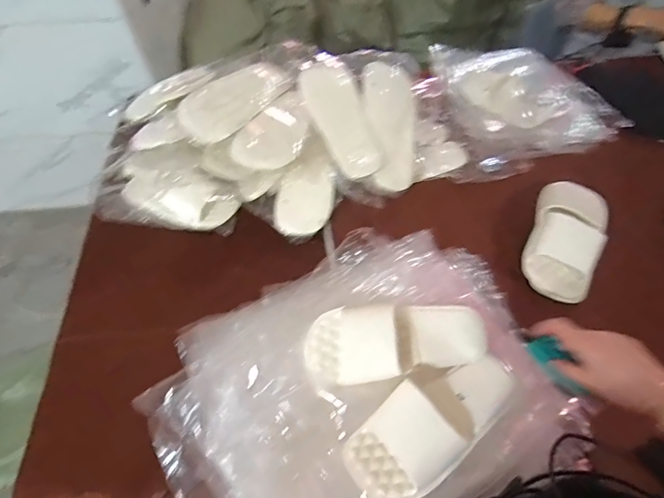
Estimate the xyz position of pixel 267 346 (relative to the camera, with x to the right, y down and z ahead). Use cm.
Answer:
(-9.0, 13.6, 56.4)

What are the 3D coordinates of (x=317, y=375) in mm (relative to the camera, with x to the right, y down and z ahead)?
(-20, 171, 544)

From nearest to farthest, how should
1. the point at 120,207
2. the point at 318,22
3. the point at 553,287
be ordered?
the point at 553,287
the point at 120,207
the point at 318,22

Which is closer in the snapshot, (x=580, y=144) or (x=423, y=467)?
(x=423, y=467)

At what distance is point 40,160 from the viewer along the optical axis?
1.739 m

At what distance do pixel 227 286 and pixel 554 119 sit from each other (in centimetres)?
77.6

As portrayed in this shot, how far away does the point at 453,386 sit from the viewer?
54.3cm

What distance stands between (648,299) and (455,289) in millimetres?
377

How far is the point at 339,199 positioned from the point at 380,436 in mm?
411

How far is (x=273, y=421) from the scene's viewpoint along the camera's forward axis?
50.6 cm

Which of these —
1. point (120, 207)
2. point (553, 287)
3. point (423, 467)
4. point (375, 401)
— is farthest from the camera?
point (120, 207)

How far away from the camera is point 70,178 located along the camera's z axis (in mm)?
1798

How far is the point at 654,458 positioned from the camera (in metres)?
0.384

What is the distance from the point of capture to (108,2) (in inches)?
45.85

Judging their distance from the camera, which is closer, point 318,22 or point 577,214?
point 577,214

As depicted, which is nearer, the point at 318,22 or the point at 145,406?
the point at 145,406

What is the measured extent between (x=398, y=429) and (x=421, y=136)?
1.900 ft

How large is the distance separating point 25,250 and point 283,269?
5.120 ft

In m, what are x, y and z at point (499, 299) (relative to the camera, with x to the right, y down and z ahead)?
(0.271, 0.081, 0.649)

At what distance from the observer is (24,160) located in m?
1.726

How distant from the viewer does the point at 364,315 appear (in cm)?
54.6

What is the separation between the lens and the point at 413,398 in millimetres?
489

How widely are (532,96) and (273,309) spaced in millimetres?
768
